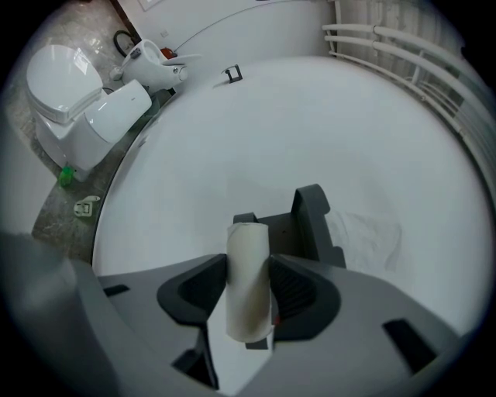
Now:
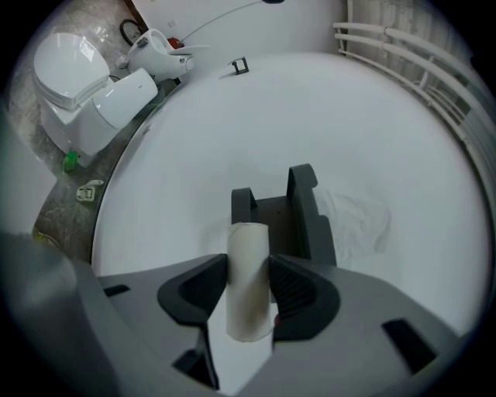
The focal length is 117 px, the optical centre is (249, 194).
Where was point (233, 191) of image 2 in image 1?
[235, 215]
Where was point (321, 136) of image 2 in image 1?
[322, 144]
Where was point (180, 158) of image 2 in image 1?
[176, 173]
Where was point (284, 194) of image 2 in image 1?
[289, 211]
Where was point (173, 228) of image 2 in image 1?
[173, 249]
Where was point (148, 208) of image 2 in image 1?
[145, 226]
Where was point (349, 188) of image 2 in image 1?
[355, 199]
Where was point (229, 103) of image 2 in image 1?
[224, 113]
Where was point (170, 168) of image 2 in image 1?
[166, 184]
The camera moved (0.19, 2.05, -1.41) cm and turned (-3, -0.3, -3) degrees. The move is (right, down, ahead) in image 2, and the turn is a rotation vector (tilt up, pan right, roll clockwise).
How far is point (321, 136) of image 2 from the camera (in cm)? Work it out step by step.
Match in image 1: (322, 144)
Lens distortion: too large to triangulate
Estimated depth ≈ 22.1 cm
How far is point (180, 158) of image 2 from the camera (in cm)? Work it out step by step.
Match in image 1: (176, 173)
Lens distortion: too large to triangulate
Estimated depth ≈ 32.4 cm
